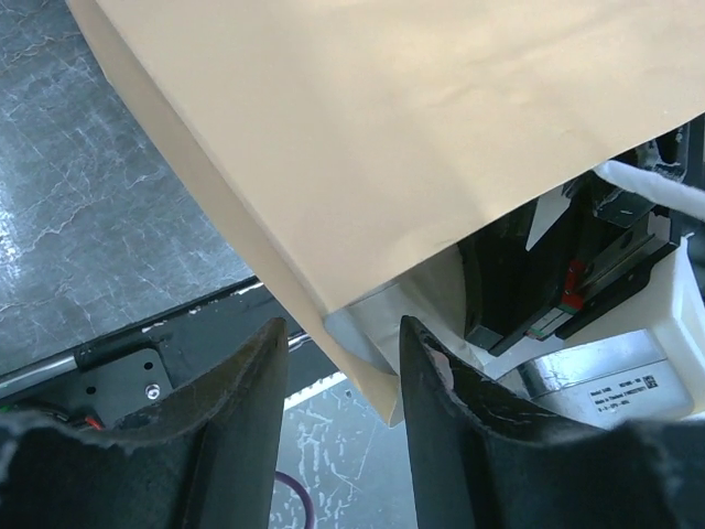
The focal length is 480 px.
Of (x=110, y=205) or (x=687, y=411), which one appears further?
(x=110, y=205)

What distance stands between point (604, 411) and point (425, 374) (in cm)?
5.0

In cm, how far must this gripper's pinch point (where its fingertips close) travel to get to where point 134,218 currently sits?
22.9

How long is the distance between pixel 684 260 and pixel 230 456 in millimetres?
130

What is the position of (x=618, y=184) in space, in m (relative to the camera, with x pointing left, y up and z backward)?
(-0.069, 0.021, -0.123)

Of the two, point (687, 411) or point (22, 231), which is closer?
point (687, 411)

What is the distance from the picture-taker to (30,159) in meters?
0.280

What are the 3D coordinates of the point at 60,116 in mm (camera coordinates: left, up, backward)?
(176, 89, -282)

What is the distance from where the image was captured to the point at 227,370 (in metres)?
0.098

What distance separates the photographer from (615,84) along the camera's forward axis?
12.3 cm

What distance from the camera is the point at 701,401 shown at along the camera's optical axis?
11.5 cm

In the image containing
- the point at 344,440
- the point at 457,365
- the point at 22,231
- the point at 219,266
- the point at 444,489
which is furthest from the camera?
the point at 344,440

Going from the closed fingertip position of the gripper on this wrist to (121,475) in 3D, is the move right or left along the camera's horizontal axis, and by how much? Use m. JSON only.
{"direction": "left", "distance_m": 0.018}

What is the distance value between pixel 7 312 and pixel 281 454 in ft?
0.845

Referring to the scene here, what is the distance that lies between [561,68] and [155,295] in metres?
0.304

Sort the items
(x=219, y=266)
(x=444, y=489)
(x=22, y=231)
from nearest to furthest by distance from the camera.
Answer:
(x=444, y=489), (x=22, y=231), (x=219, y=266)

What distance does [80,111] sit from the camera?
287 mm

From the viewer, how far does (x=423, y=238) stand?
4.65 inches

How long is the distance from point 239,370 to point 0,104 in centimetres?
26.9

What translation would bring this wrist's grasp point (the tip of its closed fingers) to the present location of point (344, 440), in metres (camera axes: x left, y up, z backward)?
(0.005, -0.158, -0.329)

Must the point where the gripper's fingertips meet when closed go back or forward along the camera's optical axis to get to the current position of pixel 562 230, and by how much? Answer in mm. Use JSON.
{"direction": "forward", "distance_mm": 35}

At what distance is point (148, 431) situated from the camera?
6.5 centimetres

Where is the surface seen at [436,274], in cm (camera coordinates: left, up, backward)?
(-3.7, -0.5, -21.2)

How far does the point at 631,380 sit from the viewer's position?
11.7 cm

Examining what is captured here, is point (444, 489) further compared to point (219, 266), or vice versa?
point (219, 266)

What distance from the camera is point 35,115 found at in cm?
27.5

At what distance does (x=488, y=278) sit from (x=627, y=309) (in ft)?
0.243
